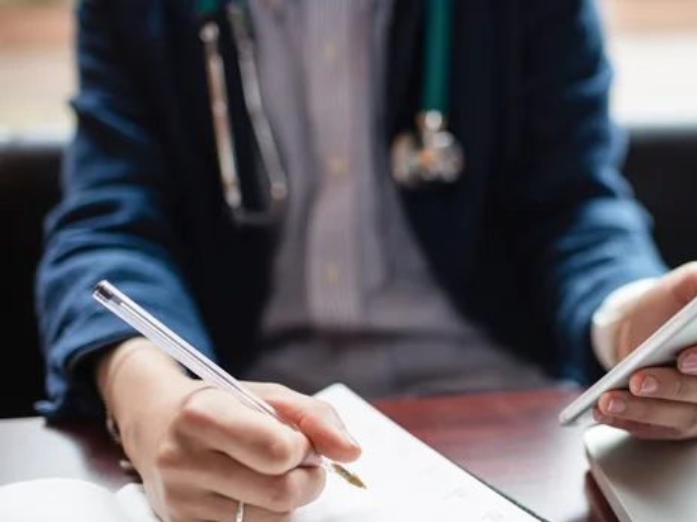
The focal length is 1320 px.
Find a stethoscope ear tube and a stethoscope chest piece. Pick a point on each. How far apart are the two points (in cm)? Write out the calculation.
Stethoscope ear tube: at (220, 115), depth ≈ 86.4 cm
Stethoscope chest piece: at (426, 154), depth ≈ 87.2 cm
Gap in the image plane ≈ 13.7 cm
Depth gap = 87.2 - 86.4 = 0.8 cm
Total distance = sqrt(gap in the image plane^2 + depth gap^2) = sqrt(13.7^2 + 0.8^2) = 13.7 cm
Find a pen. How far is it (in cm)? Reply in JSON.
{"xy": [197, 361], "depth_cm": 55.8}
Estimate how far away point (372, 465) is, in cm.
61.8
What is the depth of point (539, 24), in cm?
88.4
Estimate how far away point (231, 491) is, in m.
0.55
